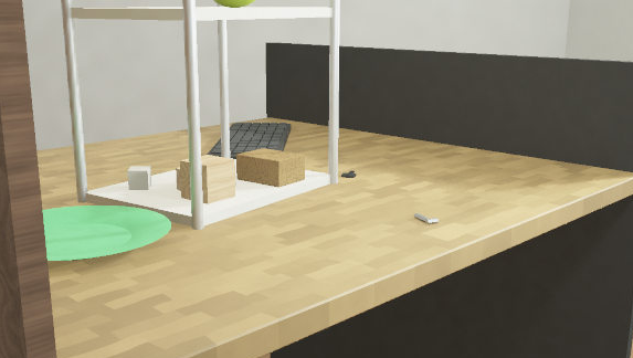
Measured from the camera, the box located at <271, 167> is 109.4 cm away.
Of the pair point <154, 180> and the plate located at <99, 230>, the one farther out is point <154, 180>.
In this photo, of point <159, 217> and the keyboard located at <254, 138>, the more distant one is the keyboard located at <254, 138>.
Along the camera's viewing axis, the cube located at <139, 178> is 107.2 cm out.
